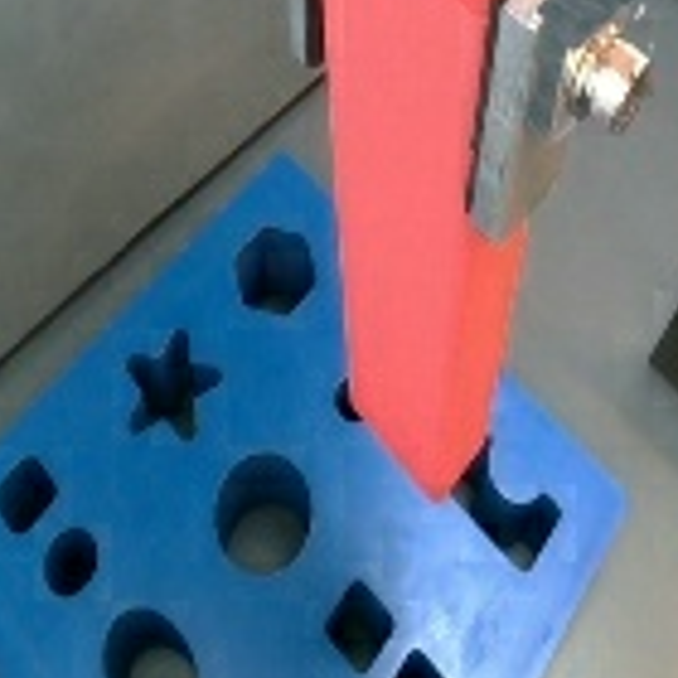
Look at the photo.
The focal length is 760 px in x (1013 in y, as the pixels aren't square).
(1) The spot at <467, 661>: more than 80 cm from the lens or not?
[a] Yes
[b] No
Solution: b
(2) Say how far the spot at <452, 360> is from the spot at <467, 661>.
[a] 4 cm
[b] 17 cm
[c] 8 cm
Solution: b
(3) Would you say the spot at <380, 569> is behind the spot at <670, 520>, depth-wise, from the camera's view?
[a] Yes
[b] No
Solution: b
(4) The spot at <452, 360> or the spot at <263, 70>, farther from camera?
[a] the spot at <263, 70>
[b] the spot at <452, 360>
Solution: a
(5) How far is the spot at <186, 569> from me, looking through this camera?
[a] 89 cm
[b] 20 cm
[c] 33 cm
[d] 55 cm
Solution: c
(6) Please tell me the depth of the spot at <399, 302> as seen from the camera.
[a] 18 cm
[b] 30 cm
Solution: a
